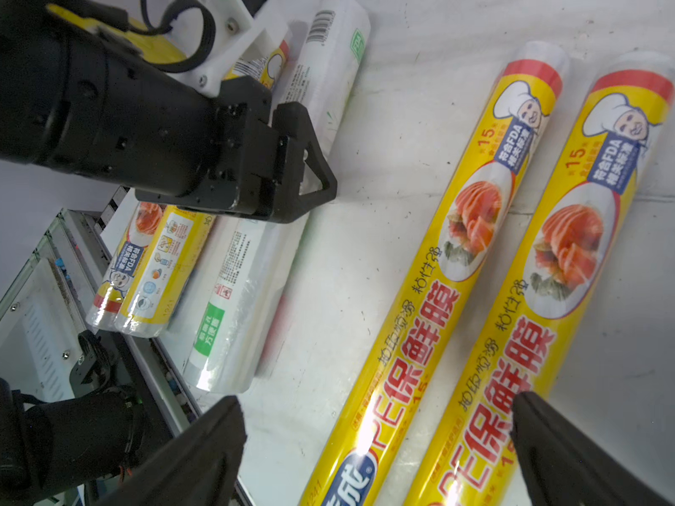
What is the up/down distance the TCP must travel in the tool frame to align with the plastic wrap roll @ (468, 464) in centimeters? Number only. Positive means down.
Answer:
+6.1
How far ahead along the tool axis is the plastic wrap roll @ (468, 464) from the TCP in centimeters? Number only.
Answer:
1.7
Before grasping the plastic wrap roll @ (468, 464), does the gripper need to go left?
Answer:
No.
